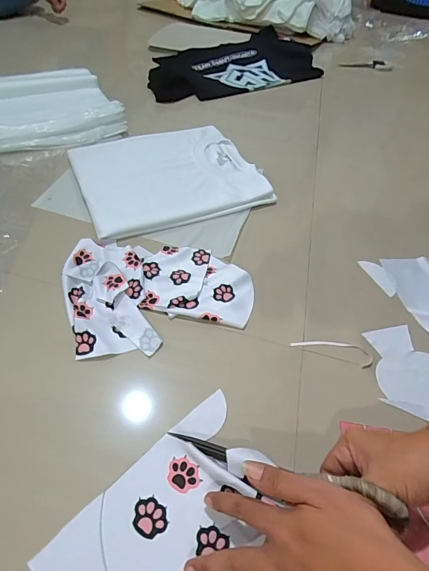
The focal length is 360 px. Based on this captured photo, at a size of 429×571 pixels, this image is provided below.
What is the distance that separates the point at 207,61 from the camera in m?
1.130

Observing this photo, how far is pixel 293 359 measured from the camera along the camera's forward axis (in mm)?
527

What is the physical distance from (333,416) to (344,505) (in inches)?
7.43

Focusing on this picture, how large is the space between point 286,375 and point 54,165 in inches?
25.46

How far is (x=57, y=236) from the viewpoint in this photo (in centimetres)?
61.6

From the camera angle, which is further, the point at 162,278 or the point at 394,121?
the point at 394,121

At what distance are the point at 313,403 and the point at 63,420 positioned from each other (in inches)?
13.30

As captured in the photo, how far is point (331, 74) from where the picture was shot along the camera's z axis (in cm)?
125.6

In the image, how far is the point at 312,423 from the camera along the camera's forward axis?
0.468m

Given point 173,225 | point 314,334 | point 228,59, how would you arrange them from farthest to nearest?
point 228,59 → point 173,225 → point 314,334

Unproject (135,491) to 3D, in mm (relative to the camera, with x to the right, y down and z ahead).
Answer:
(-87, 225, 399)

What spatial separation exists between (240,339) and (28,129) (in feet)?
2.185

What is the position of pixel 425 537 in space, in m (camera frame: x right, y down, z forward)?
(0.208, 0.249, 0.378)

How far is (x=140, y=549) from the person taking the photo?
36.9cm

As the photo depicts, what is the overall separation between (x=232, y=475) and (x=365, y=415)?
0.199 metres

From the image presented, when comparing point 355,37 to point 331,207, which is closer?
point 331,207

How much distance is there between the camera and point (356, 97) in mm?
1387

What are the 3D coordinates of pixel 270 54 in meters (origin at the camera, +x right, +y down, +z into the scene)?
(0.200, -0.829, 1.244)

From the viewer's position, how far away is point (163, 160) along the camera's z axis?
0.752 meters

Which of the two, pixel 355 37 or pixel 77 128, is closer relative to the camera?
pixel 77 128

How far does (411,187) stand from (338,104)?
63.9 centimetres

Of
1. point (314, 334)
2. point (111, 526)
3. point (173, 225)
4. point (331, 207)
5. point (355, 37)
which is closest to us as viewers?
point (111, 526)

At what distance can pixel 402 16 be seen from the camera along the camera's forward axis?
1634mm
